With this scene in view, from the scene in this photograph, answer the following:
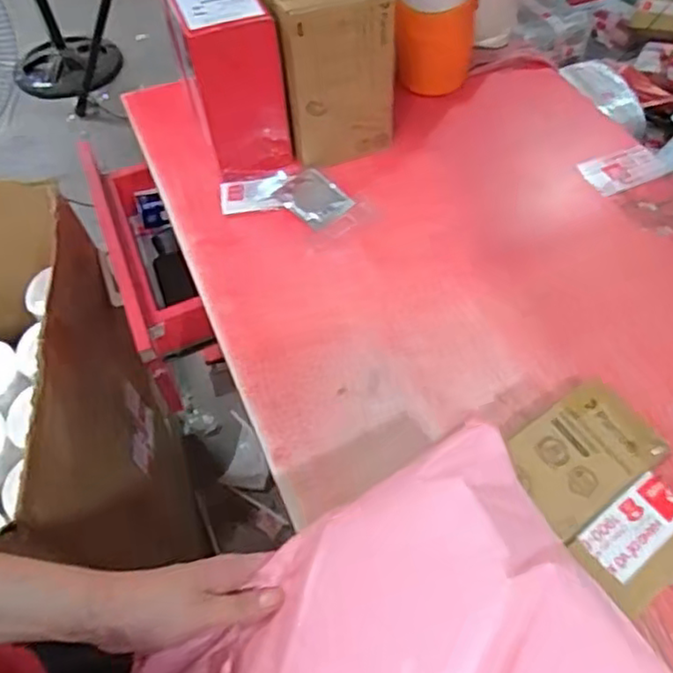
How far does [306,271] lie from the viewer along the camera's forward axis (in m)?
0.853

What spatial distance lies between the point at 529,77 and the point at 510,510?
828mm

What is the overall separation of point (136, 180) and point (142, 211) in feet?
0.181

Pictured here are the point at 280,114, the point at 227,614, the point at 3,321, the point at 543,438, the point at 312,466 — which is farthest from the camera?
the point at 3,321

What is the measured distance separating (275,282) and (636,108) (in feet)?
4.910

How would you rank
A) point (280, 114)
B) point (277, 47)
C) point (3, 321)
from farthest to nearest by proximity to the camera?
point (3, 321)
point (280, 114)
point (277, 47)

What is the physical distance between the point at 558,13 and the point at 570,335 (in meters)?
2.188

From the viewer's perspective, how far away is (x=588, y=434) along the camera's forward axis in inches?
23.95

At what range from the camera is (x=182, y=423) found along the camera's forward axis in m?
1.722

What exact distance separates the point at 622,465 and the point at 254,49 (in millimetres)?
652

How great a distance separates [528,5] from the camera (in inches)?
92.63

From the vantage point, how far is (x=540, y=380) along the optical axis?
2.430 ft

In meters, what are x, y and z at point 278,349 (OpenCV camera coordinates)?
(-0.068, 0.013, 0.795)

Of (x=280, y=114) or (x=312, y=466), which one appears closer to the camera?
(x=312, y=466)

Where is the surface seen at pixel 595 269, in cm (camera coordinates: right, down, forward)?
(34.4, -8.9, 82.9)

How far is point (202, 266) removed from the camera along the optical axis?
2.885 feet

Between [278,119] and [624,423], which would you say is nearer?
[624,423]

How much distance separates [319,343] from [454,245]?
0.766ft

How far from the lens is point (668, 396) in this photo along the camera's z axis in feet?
2.337

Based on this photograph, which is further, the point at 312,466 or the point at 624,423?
the point at 312,466

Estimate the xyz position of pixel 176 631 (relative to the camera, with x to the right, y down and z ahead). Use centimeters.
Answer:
(-11.2, 20.8, 50.2)

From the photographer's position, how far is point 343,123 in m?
0.899

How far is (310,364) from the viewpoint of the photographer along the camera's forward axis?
0.782 metres
